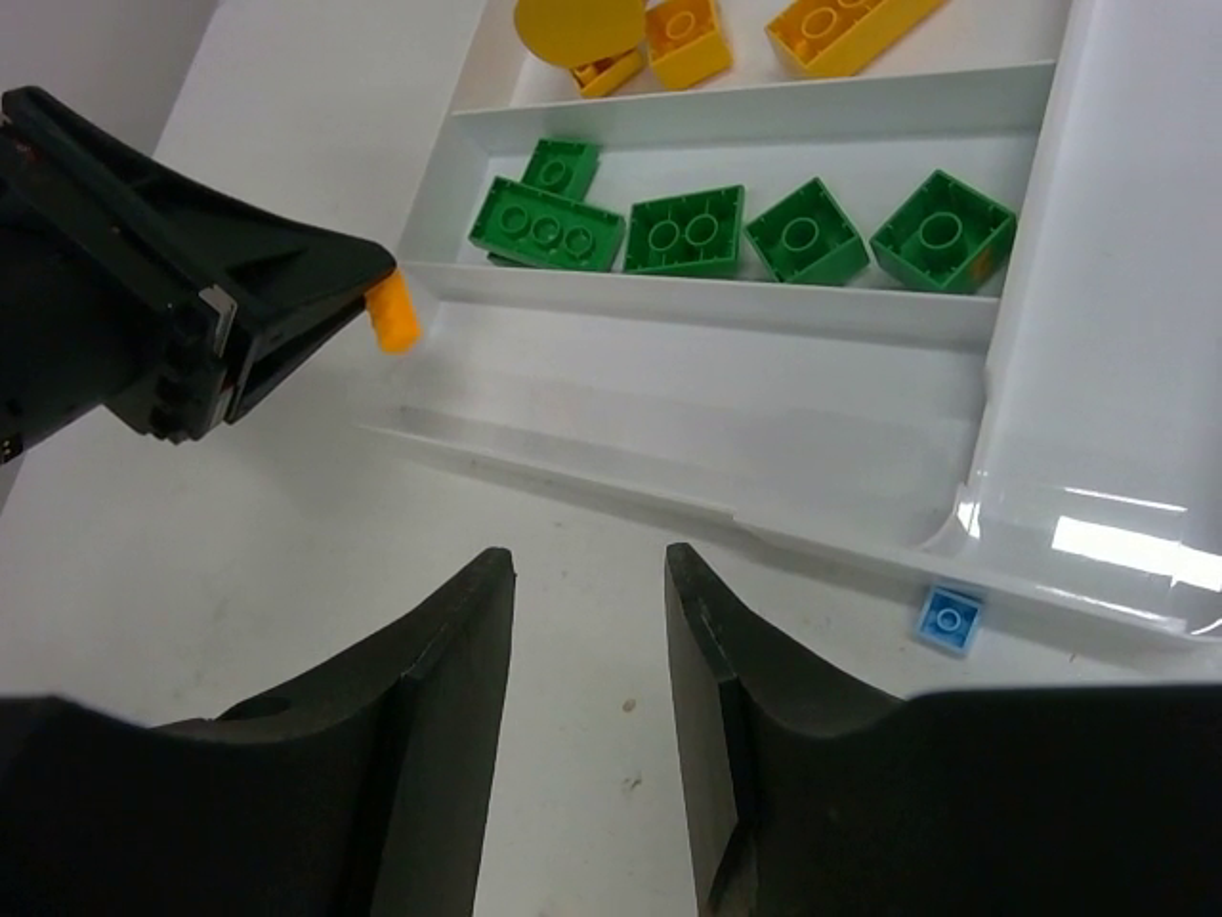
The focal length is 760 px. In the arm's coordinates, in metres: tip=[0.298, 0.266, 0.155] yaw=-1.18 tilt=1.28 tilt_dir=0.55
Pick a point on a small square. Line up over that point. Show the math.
Small square: pixel (948, 621)
Where the gripper would land: (782, 638)
Offset right in the image ≈ 0.053 m
Offset up in the image ≈ 0.001 m
Image right, in the arm's axes = (cos(yaw), sin(yaw)) = (cos(-1.18), sin(-1.18)) = (0.381, -0.925)
Image up, in the arm's axes = (-sin(yaw), cos(yaw)) = (0.925, 0.381)
Move = offset right · image right + offset up · image up = 0.053 · (0.381, -0.925) + 0.001 · (0.925, 0.381) = (0.021, -0.049) m
Goal = tip + move = (0.298, 0.266) + (0.021, -0.049) = (0.319, 0.217) m
Length of the move = √(0.021² + (-0.049)²) = 0.053 m
Lined up before moving (within 0.02 m)? 0.053 ≥ 0.02, so no
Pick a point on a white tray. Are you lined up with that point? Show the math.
White tray: pixel (799, 415)
Where the gripper would land: (782, 638)
Offset right in the image ≈ 0.015 m
Offset up in the image ≈ 0.077 m
Image right, in the arm's axes = (cos(yaw), sin(yaw)) = (cos(-1.18), sin(-1.18)) = (0.381, -0.925)
Image up, in the arm's axes = (-sin(yaw), cos(yaw)) = (0.925, 0.381)
Move = offset right · image right + offset up · image up = 0.015 · (0.381, -0.925) + 0.077 · (0.925, 0.381) = (0.077, 0.015) m
Goal = tip + move = (0.298, 0.266) + (0.077, 0.015) = (0.375, 0.281) m
Length of the move = √(0.077² + 0.015²) = 0.078 m
Lined up (within 0.02 m)? 0.078 ≥ 0.02, so no
